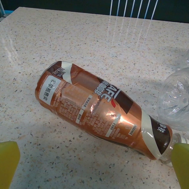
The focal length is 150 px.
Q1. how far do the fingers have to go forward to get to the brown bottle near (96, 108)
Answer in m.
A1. 0.049 metres

